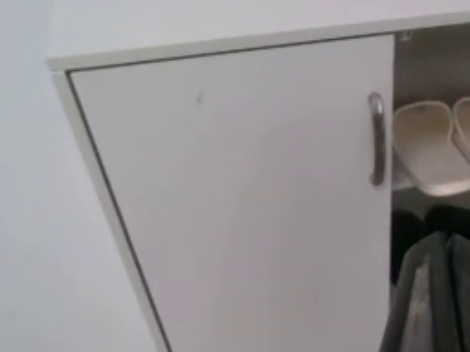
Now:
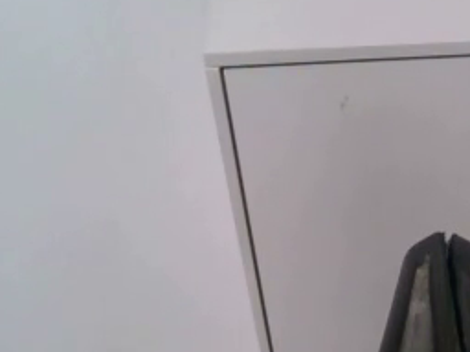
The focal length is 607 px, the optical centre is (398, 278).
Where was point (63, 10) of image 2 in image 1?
out of view
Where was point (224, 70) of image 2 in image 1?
[71, 73]
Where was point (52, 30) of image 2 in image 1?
out of view
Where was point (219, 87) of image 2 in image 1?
[68, 91]
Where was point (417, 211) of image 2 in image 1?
[294, 198]
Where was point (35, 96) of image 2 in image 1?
out of view
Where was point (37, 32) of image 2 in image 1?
out of view
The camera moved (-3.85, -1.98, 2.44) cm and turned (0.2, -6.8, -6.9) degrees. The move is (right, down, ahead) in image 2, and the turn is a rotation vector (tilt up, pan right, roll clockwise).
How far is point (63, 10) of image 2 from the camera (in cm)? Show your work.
In image 1: out of view, so can't triangulate
Depth ≈ 66.7 cm
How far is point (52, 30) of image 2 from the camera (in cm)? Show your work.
In image 1: out of view, so can't triangulate
Depth ≈ 68.0 cm
